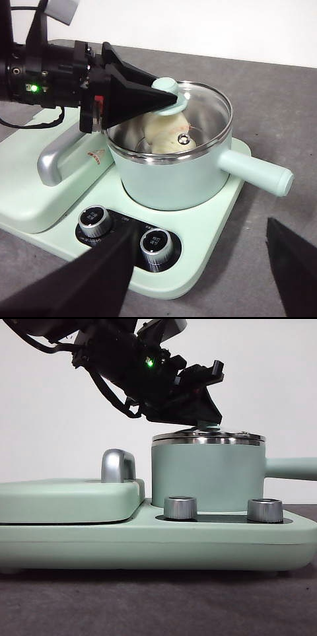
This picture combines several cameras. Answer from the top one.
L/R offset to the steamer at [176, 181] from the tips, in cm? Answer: left by 2.8 cm
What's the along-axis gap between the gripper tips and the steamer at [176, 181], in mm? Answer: 197 mm
